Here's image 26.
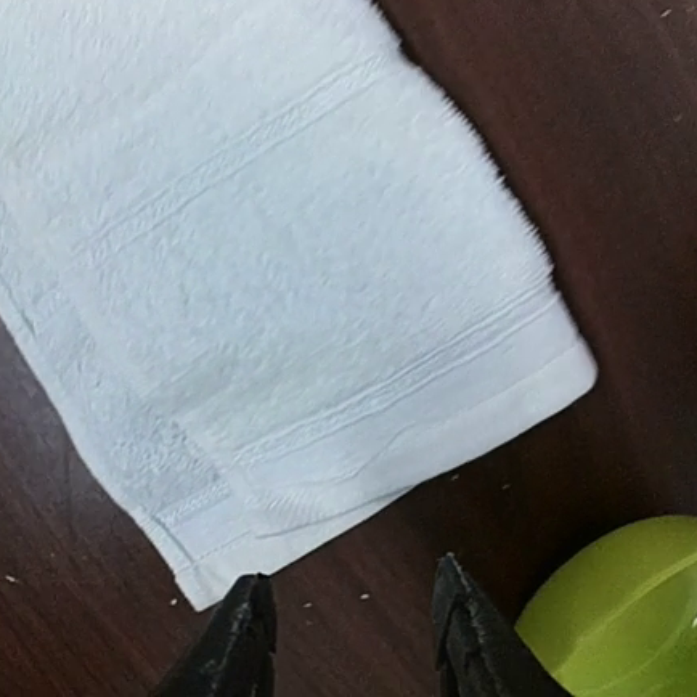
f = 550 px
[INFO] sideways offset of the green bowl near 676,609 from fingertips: Right by 12.0 centimeters
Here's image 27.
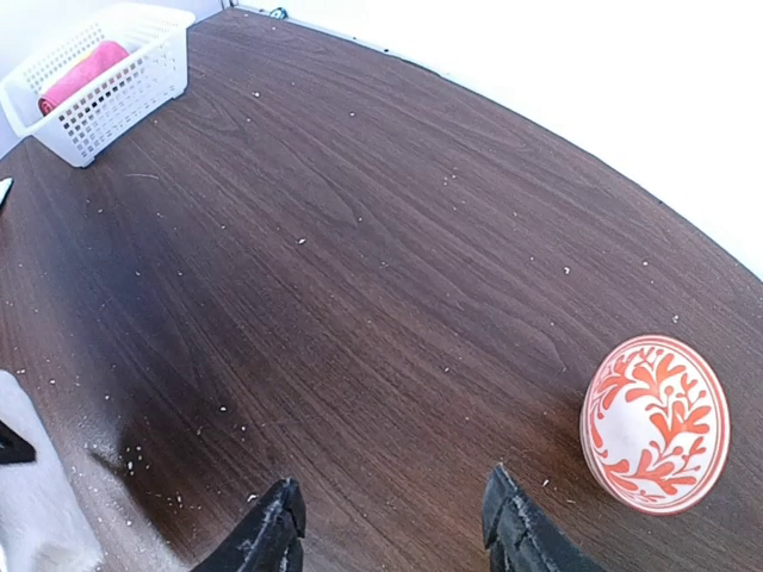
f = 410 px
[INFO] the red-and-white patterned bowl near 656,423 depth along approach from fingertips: 11.1 centimeters
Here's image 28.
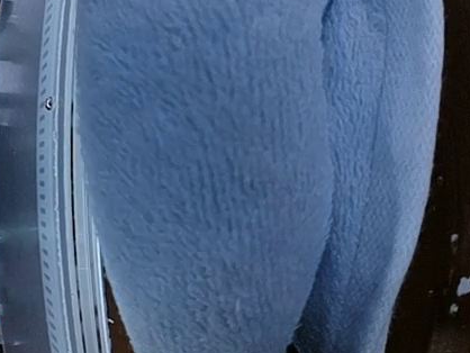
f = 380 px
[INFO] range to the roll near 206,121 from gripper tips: 6.6 centimeters
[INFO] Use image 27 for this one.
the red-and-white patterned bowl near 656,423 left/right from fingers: Right by 19.0 centimeters
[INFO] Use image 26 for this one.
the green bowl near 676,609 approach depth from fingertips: 3.4 centimeters
